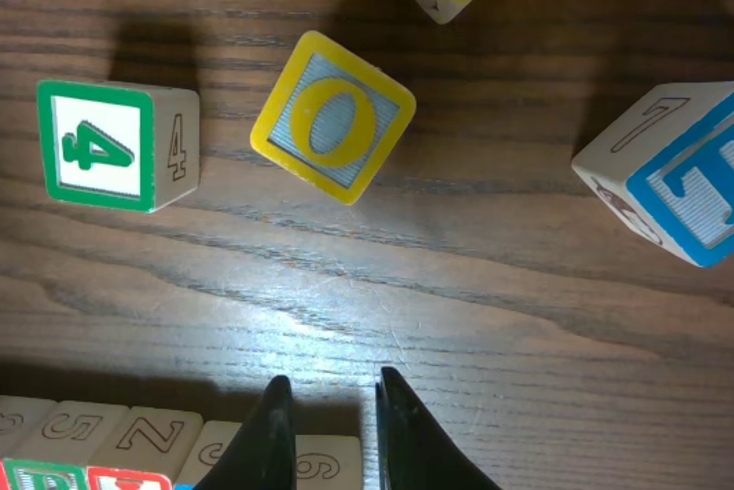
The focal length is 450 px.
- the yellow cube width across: 3 centimeters.
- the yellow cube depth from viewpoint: 10 centimeters.
